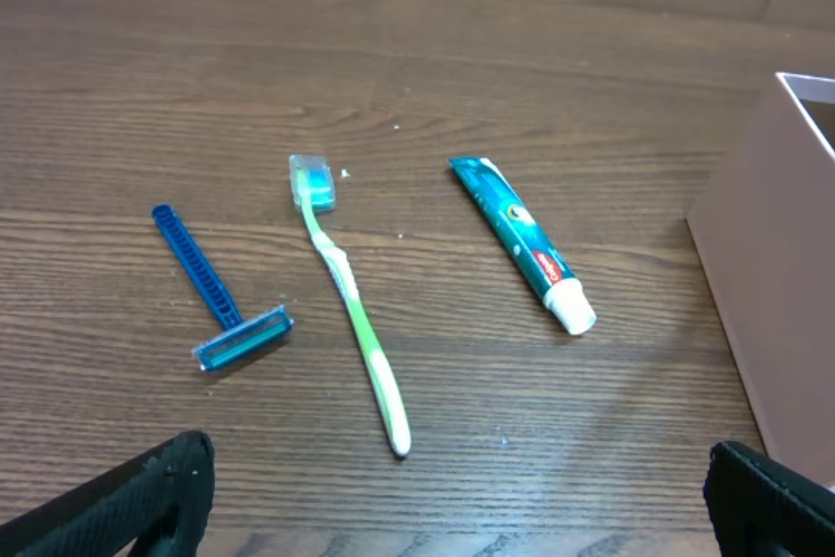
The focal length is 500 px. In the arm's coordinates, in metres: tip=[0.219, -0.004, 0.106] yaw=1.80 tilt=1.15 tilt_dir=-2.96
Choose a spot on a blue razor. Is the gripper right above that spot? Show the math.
Blue razor: at (248, 334)
Where the gripper would land: below the image
Gap right in the image ≈ -0.085 m
Gap up in the image ≈ 0.092 m
Image right, in the arm's axes = (cos(yaw), sin(yaw)) = (cos(1.80), sin(1.80)) = (-0.227, 0.974)
Image up, in the arm's axes = (-sin(yaw), cos(yaw)) = (-0.974, -0.227)
Move = gap right · image right + gap up · image up = -0.085 · (-0.227, 0.974) + 0.092 · (-0.974, -0.227) = (-0.070, -0.104) m
Target = tip + move = (0.219, -0.004) + (-0.070, -0.104) = (0.149, -0.108) m
Length of the move = √((-0.070)² + (-0.104)²) = 0.125 m
Lined up (within 0.02 m)? 0.125 ≥ 0.02, so no
